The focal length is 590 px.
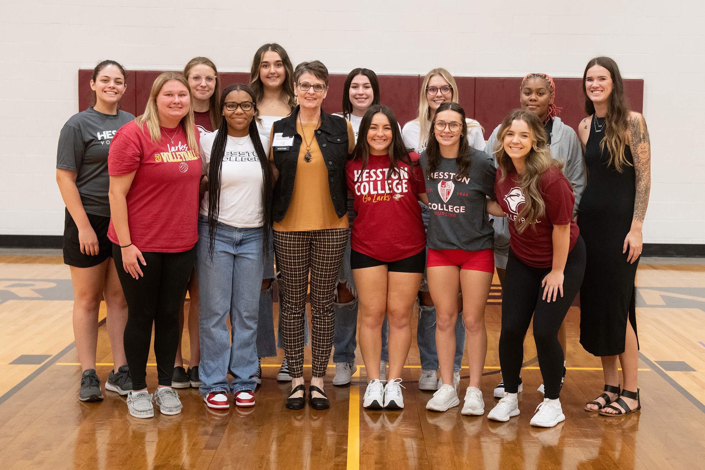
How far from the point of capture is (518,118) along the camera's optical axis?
2.59 metres

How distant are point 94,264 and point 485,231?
1.93 metres

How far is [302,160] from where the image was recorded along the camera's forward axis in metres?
2.72

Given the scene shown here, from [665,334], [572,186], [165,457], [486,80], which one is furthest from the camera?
[486,80]

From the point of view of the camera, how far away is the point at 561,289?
2594mm

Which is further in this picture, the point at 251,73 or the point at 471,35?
the point at 471,35

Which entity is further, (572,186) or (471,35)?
(471,35)

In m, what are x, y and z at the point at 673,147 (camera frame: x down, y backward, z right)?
(-1.07, -7.15, 3.89)

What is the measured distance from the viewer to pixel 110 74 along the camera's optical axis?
2.88 metres

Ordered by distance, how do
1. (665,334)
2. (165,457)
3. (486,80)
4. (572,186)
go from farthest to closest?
(486,80)
(665,334)
(572,186)
(165,457)

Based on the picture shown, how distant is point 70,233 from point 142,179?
0.61 m

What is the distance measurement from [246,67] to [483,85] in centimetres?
280

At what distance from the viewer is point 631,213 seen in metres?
2.74

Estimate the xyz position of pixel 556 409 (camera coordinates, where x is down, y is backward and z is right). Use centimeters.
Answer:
(81, -273, 95)

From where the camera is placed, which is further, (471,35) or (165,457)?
(471,35)

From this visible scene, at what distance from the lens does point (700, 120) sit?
280 inches

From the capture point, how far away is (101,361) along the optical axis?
3.56 m

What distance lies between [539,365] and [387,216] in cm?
104

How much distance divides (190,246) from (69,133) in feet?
2.64

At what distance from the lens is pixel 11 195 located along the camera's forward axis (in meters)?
7.24

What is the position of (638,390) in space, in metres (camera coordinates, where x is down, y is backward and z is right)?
(0.77, -2.90, 1.41)

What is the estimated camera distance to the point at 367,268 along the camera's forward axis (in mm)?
2807

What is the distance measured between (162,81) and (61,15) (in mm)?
5371
